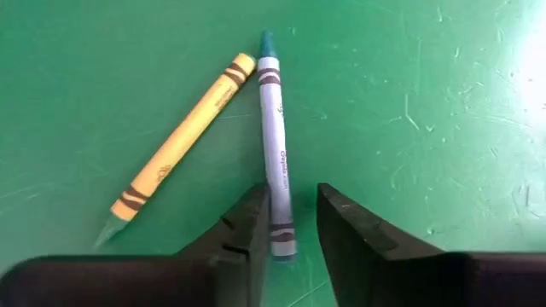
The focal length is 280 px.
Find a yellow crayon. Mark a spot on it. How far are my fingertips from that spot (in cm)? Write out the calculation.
Where the fingertips would meet: pixel (297, 198), depth ≈ 10.9 cm
Yellow crayon: pixel (175, 147), depth ≈ 10.2 cm
Ahead = object depth - fingertip depth = 10.2 - 10.9 = -0.7 cm
Right of the fingertips ≈ -4.6 cm
Down from the fingertips ≈ -2.0 cm
Total distance = sqrt(ahead^2 + right^2 + down^2) = sqrt((-0.7)^2 + (-4.6)^2 + (-2.0)^2) = 5.1 cm
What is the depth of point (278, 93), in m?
0.11
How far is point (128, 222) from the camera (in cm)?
10.1
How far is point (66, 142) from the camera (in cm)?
10.4
